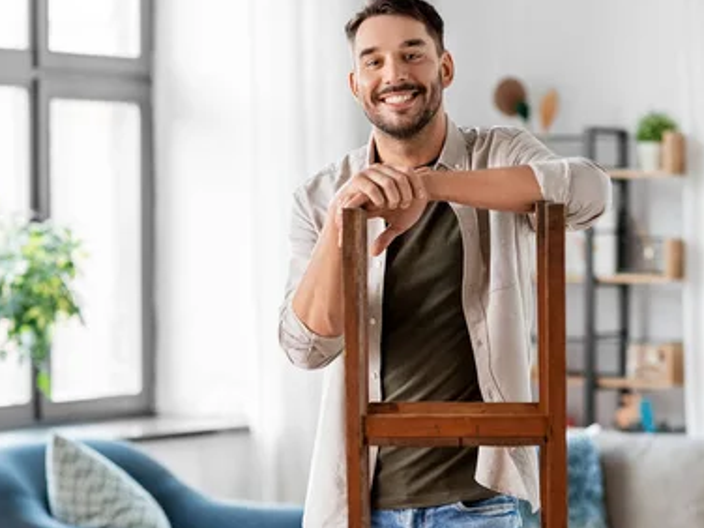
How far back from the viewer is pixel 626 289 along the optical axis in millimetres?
7296

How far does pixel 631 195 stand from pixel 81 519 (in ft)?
9.41

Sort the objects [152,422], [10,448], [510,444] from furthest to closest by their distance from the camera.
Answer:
[152,422], [10,448], [510,444]

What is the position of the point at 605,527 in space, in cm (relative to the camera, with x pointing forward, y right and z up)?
(600, 80, -83)

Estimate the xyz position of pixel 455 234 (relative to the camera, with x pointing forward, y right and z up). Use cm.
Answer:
(259, 14, 4)

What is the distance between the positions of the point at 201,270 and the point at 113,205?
15.7 inches

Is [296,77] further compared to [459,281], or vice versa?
[296,77]

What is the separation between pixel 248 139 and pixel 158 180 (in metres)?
0.45

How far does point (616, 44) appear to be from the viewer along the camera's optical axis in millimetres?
7330

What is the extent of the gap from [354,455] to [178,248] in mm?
4683

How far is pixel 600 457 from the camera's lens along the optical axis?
20.1ft

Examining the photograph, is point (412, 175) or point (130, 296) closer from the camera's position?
point (412, 175)

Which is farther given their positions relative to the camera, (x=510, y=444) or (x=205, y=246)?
(x=205, y=246)

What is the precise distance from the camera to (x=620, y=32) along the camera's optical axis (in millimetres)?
7323

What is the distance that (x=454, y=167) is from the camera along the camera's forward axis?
8.51 feet

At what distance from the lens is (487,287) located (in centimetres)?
255

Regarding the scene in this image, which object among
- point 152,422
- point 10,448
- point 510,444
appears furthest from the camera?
point 152,422

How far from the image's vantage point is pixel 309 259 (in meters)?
2.59

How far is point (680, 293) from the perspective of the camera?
7.18m

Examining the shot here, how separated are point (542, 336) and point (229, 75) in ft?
15.1

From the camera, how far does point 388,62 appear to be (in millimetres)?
2471

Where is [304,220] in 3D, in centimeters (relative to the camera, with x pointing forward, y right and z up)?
(267, -7, 6)

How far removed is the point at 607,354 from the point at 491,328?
16.1ft
